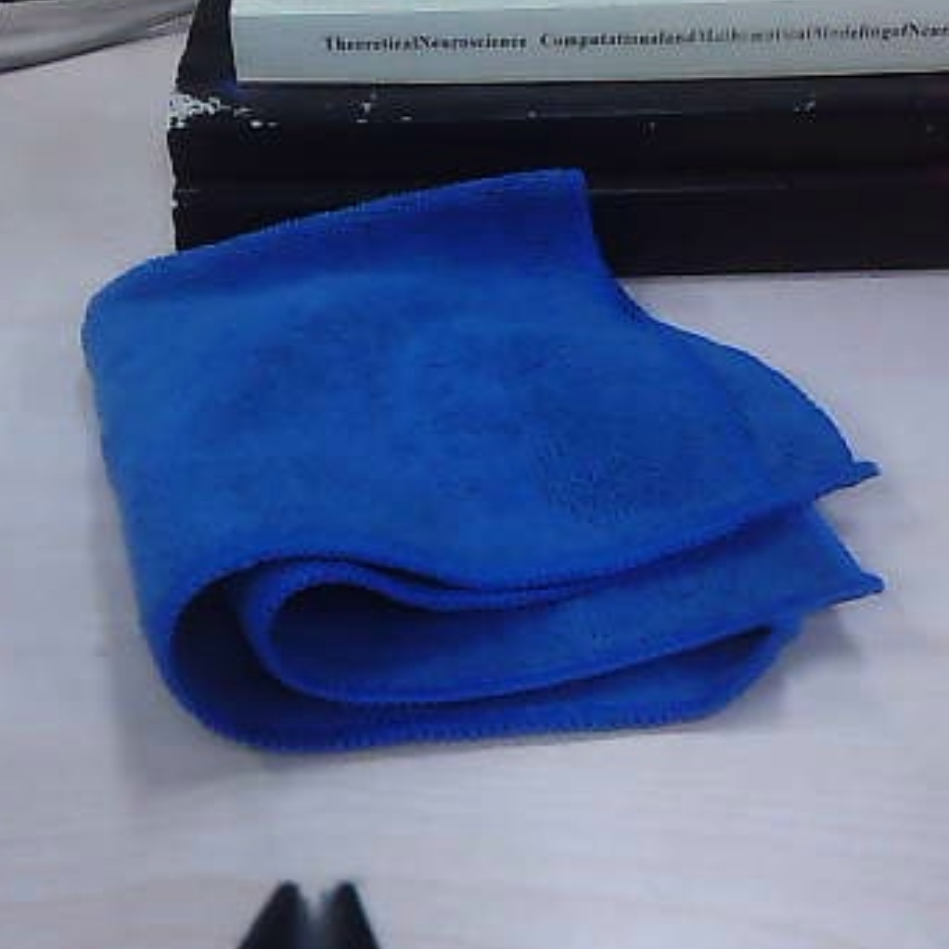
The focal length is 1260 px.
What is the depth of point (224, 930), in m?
0.221
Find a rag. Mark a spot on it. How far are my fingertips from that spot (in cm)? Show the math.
Where the fingertips would meet: pixel (312, 900), depth ~ 9.6 cm
Rag: pixel (460, 455), depth ~ 29.3 cm
Ahead = object depth - fingertip depth = 29.3 - 9.6 = 19.7 cm
Right of the fingertips ~ 1.6 cm
Down from the fingertips ~ -2.6 cm
Straight-line distance = sqrt(ahead**2 + right**2 + down**2) = sqrt(19.7**2 + 1.6**2 + (-2.6)**2) = 19.9 cm
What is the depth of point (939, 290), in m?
0.380
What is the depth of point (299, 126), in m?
0.367
